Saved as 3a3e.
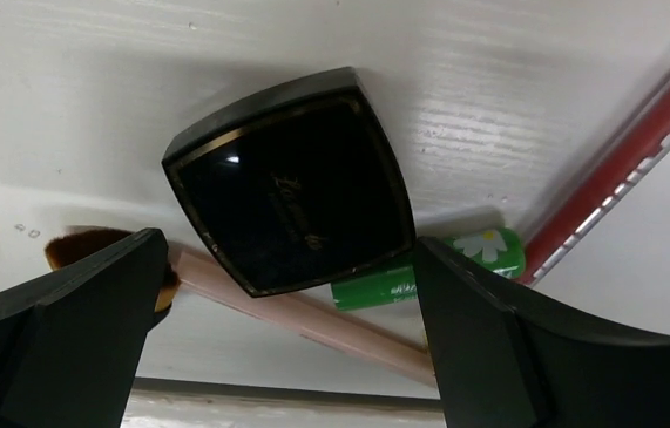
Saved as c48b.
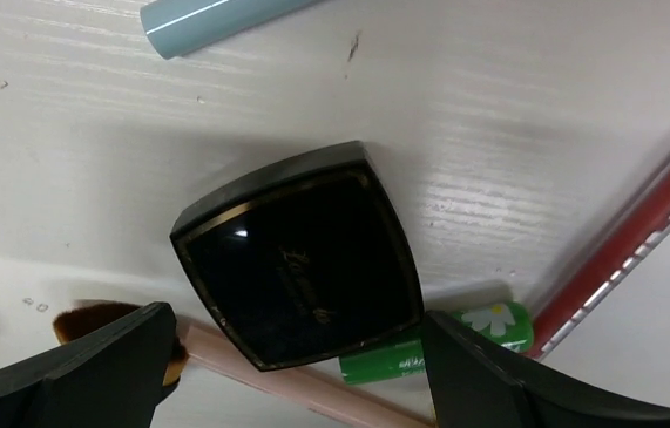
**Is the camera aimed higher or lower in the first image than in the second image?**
lower

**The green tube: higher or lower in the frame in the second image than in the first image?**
lower

